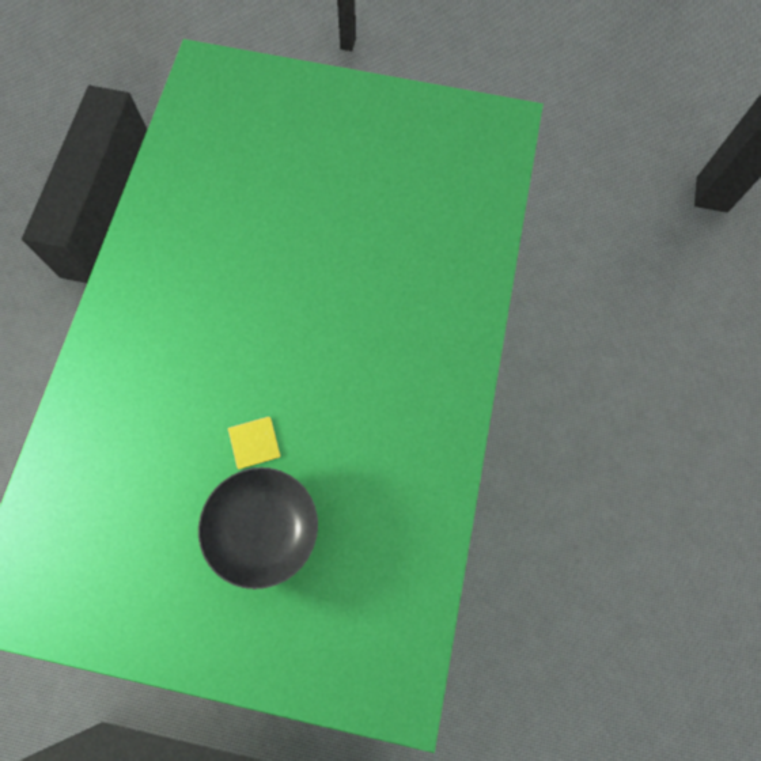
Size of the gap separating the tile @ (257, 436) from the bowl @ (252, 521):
3.6 centimetres
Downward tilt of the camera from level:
72 deg
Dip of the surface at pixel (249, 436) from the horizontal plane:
0 deg
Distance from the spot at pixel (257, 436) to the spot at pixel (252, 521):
13.6 centimetres
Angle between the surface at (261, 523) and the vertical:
90 deg
